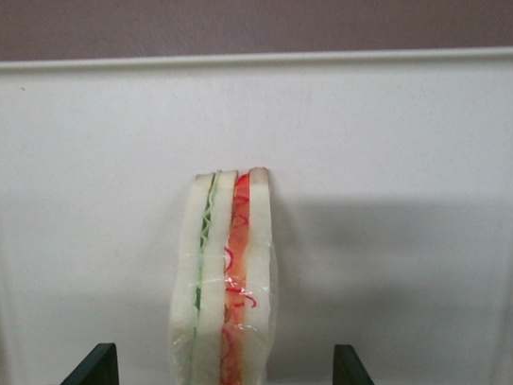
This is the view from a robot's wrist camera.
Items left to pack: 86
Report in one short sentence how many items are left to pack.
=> There are 86 items left to pack.
Exercise: find the lateral displacement from the fingertips to the sandwich @ [223, 312].
=> 0.3 centimeters to the left
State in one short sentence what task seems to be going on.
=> A gripper seems to be getting ready to pick up a sandwich, or has just put it down.
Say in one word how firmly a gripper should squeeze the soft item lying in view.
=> Gently
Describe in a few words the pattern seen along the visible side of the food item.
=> Lengthwise white, green and red-orange layers
